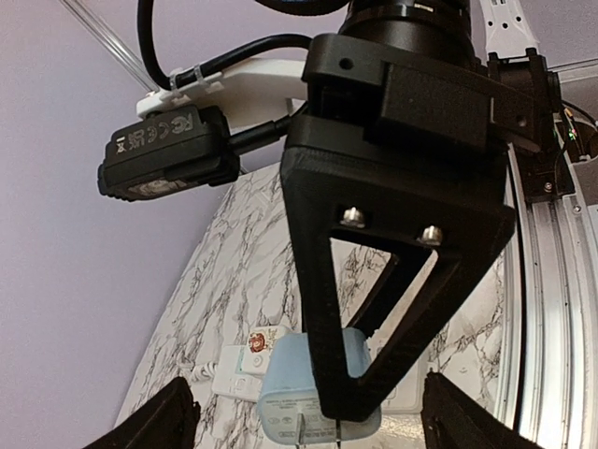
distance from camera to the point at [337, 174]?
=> approx. 7.2 centimetres
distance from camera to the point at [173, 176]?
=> approx. 10.1 centimetres
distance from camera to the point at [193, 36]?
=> approx. 60.8 centimetres
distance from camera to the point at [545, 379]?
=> approx. 20.8 centimetres
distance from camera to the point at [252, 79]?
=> approx. 9.5 centimetres
